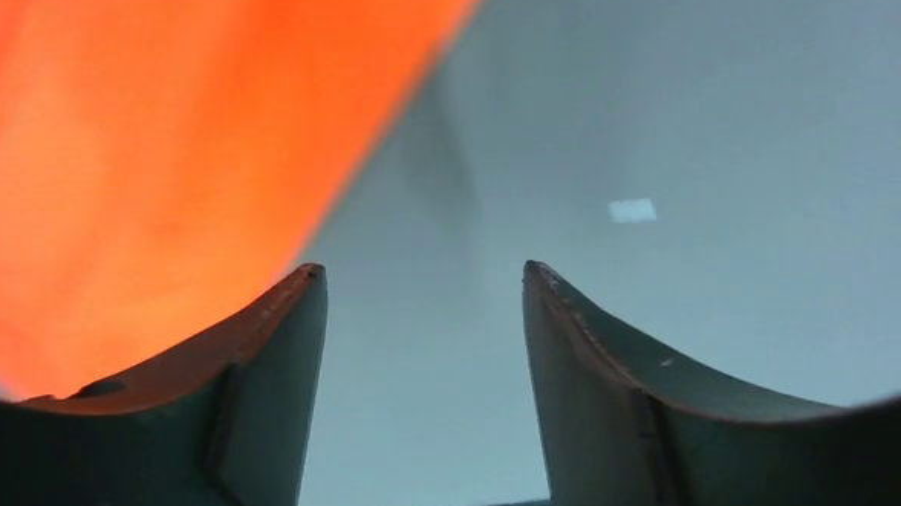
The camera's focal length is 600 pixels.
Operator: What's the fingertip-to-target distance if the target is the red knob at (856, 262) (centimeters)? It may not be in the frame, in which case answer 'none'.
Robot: none
